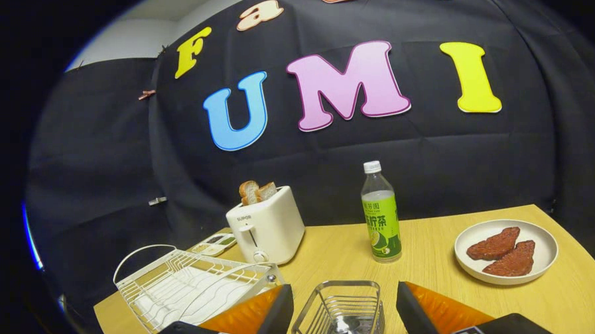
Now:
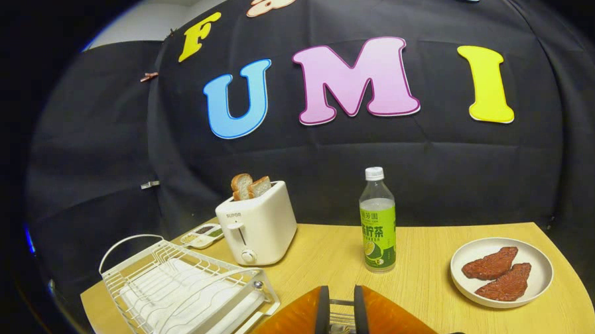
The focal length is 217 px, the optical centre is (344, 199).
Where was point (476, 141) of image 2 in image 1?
[468, 132]
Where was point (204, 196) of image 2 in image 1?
[212, 208]
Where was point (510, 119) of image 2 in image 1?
[498, 108]
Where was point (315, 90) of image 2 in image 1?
[311, 98]
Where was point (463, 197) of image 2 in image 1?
[463, 187]
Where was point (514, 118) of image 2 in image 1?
[502, 107]
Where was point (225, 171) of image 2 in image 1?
[230, 182]
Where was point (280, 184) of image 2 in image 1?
[286, 189]
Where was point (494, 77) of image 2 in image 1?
[478, 70]
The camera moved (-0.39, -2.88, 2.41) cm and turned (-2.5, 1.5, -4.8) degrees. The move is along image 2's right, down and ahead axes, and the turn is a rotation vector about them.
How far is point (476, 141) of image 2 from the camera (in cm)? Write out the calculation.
Same point in image 1: (468, 132)
Lens distortion: too large to triangulate
Depth ≈ 50.1 cm
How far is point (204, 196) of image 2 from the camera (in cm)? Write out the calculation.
Same point in image 1: (212, 208)
Lens distortion: too large to triangulate
Depth ≈ 78.3 cm
